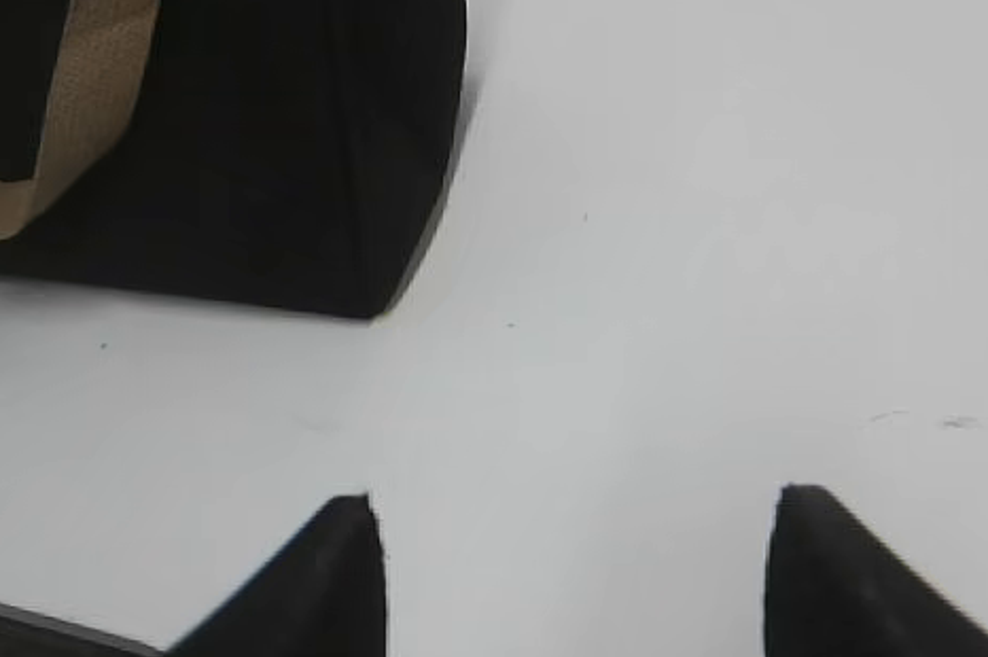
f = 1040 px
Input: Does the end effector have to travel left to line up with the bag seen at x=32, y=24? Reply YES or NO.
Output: YES
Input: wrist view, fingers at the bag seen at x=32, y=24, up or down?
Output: Up
